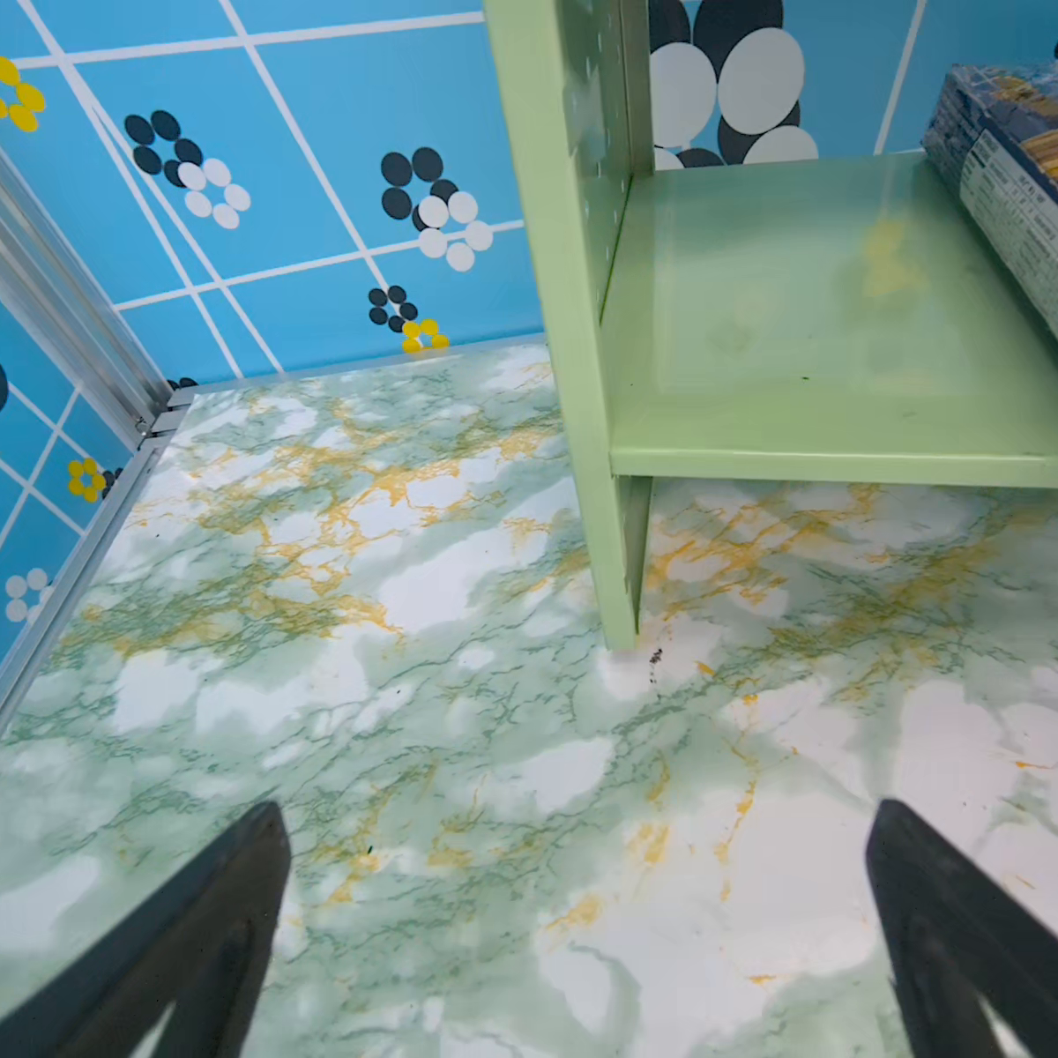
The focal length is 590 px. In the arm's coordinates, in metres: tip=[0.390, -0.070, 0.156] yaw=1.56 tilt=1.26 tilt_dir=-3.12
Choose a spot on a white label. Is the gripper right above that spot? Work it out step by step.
White label: at (1056, 262)
Spot straight below the gripper: (614, 989)
Offset right in the image: about 0.150 m
Offset up in the image: about 0.138 m
Image right, in the arm's axes = (cos(yaw), sin(yaw)) = (cos(1.56), sin(1.56)) = (0.011, 1.000)
Image up, in the arm's axes = (-sin(yaw), cos(yaw)) = (-1.000, 0.011)
Move = offset right * image right + offset up * image up = 0.150 * (0.011, 1.000) + 0.138 * (-1.000, 0.011) = (-0.136, 0.152) m
New position = tip + move = (0.390, -0.070) + (-0.136, 0.152) = (0.254, 0.082) m
Distance to move = sqrt((-0.136)^2 + 0.152^2) = 0.204 m
Lined up (within 0.02 m)? 0.204 >= 0.02, so no
